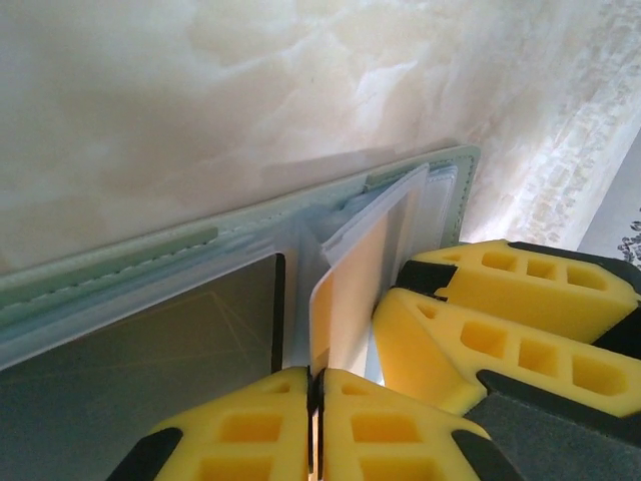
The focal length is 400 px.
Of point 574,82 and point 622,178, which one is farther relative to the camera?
point 622,178

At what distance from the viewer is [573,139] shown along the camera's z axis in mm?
240

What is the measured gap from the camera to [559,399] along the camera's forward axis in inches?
3.06

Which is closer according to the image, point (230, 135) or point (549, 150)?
point (230, 135)

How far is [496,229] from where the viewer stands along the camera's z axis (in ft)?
0.686

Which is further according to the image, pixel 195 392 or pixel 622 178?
pixel 622 178

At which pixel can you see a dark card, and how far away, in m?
(150, 341), 0.073 m

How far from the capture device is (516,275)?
0.381 feet

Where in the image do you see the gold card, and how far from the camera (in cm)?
(346, 291), 9.3 cm

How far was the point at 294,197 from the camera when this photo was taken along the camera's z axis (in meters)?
0.085

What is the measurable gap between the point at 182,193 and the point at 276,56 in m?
0.029

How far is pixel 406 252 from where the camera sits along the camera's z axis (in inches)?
4.91

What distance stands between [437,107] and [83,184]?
93mm

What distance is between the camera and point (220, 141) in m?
0.067

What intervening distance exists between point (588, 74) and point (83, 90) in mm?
238

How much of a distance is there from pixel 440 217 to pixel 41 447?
0.402 ft

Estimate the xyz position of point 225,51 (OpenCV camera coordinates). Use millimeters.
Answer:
(-14, -30, 61)

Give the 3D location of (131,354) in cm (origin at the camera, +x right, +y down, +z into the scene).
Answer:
(-3.3, 2.0, 7.1)

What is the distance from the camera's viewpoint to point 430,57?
0.324 feet
